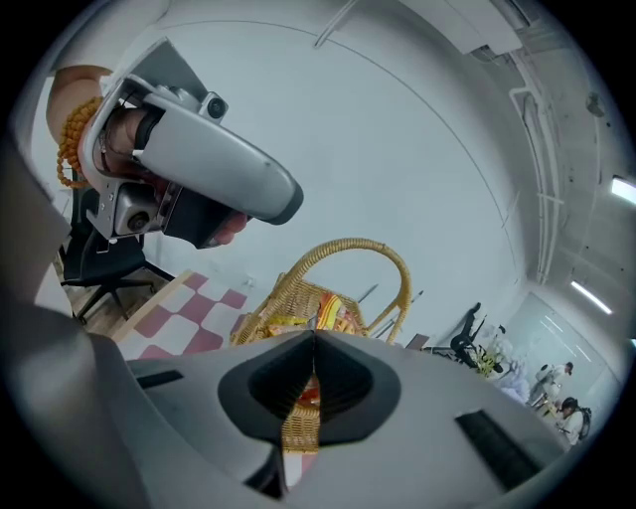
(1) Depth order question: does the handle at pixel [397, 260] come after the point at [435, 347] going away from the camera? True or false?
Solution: false
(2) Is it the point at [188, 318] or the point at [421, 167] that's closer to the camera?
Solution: the point at [188, 318]
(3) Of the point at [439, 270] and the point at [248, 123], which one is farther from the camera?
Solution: the point at [439, 270]
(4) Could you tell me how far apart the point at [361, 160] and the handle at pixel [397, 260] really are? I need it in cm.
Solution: around 86.2 centimetres
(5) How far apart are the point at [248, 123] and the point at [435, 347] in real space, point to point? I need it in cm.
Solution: around 341.3 centimetres
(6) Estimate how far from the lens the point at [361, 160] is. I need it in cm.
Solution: around 77.5 centimetres
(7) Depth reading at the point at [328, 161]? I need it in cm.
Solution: around 76.9 centimetres
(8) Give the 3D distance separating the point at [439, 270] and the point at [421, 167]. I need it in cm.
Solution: around 92.6 centimetres
